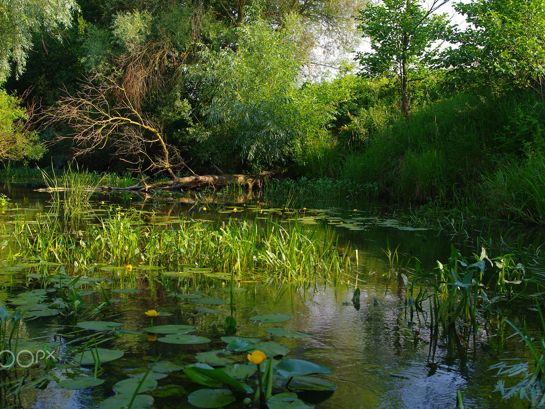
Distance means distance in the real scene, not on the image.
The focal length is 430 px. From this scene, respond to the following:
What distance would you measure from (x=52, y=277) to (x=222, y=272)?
49.5 inches

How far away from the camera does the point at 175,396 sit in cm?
161

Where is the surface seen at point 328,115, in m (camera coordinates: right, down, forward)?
(1.75, -2.82, 13.73)

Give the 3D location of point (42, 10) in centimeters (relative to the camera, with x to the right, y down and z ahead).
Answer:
(-619, -522, 1158)

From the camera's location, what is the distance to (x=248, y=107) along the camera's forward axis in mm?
12655

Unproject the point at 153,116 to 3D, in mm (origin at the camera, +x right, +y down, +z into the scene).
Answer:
(-4291, -3177, 15629)

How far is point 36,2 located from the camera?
11409 millimetres

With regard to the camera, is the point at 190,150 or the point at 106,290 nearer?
the point at 106,290

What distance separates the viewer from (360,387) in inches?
69.1

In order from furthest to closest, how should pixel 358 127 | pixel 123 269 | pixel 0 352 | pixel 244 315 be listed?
pixel 358 127, pixel 123 269, pixel 244 315, pixel 0 352

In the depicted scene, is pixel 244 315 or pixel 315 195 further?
pixel 315 195

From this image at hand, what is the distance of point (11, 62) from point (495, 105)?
16.2 m

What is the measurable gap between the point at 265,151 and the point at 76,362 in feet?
37.9

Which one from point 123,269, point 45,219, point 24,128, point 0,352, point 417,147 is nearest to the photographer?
point 0,352

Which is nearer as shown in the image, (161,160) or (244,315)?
(244,315)

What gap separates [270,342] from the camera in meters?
2.00

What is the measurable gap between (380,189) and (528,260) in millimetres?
6722

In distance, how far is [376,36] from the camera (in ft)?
41.5

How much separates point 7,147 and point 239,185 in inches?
248

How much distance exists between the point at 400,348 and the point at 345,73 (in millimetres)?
16688

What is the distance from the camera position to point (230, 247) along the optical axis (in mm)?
3784

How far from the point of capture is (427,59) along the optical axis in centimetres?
1227

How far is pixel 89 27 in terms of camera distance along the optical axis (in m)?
15.7
